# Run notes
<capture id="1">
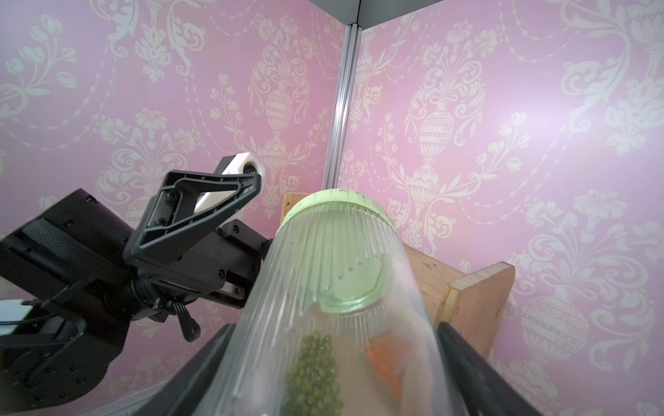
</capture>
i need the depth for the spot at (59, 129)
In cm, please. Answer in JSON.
{"answer_cm": 41}
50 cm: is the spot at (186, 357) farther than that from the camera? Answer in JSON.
{"answer": true}
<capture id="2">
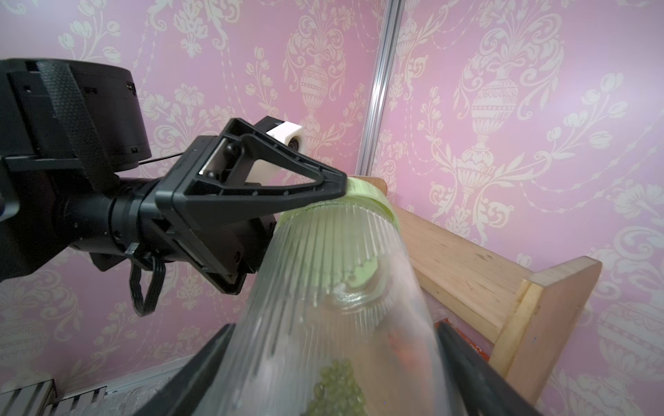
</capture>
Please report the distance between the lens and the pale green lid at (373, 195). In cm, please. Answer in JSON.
{"answer_cm": 13}
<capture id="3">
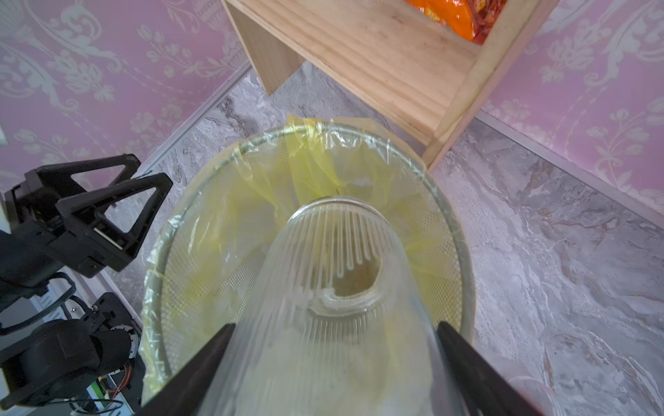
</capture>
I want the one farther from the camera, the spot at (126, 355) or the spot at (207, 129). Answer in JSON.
{"answer": "spot at (207, 129)"}
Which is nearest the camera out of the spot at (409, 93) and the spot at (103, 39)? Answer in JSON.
{"answer": "spot at (409, 93)"}
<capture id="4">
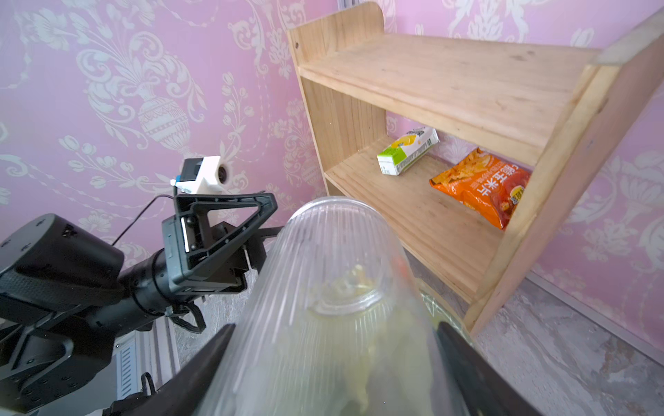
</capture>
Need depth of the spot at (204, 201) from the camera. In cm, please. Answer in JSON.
{"answer_cm": 20}
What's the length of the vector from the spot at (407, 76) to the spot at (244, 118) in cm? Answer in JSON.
{"answer_cm": 41}
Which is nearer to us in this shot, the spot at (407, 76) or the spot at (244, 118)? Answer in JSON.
{"answer": "spot at (407, 76)"}
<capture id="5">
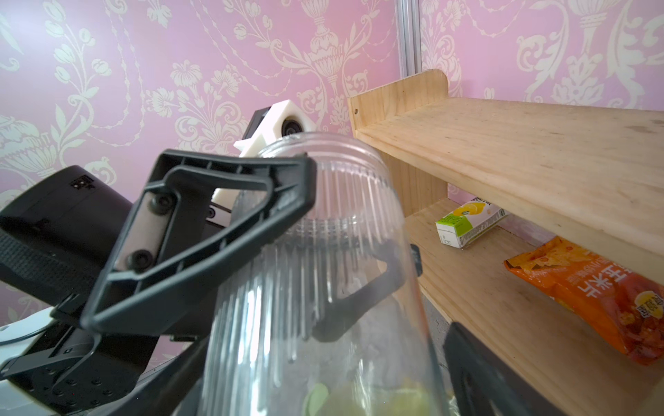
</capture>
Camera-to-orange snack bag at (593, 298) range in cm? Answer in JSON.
{"answer_cm": 27}
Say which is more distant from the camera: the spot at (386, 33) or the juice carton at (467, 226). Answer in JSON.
{"answer": "spot at (386, 33)"}
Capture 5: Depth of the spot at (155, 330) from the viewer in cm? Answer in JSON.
{"answer_cm": 8}
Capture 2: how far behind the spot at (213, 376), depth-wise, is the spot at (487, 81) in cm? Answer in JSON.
{"answer_cm": 39}
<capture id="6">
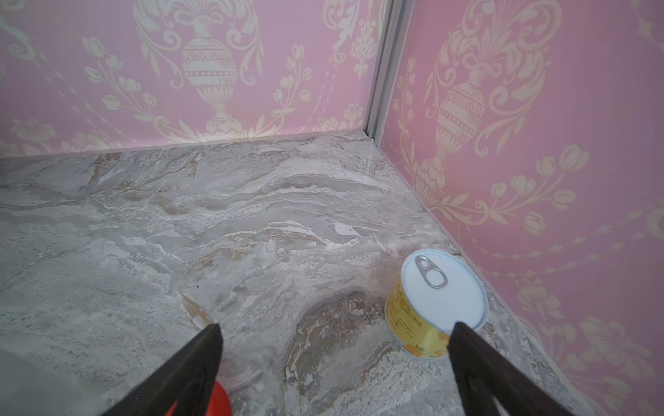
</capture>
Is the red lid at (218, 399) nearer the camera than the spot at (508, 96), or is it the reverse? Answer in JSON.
{"answer": "red lid at (218, 399)"}
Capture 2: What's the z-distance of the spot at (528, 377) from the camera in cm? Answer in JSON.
{"answer_cm": 25}
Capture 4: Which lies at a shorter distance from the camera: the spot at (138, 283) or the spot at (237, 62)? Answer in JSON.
{"answer": "spot at (138, 283)"}
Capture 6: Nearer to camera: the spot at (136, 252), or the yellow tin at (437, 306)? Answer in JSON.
{"answer": "yellow tin at (437, 306)"}
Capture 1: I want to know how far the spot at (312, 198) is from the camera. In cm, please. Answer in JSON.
{"answer_cm": 13}
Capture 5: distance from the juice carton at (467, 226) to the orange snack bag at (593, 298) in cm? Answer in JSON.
{"answer_cm": 17}
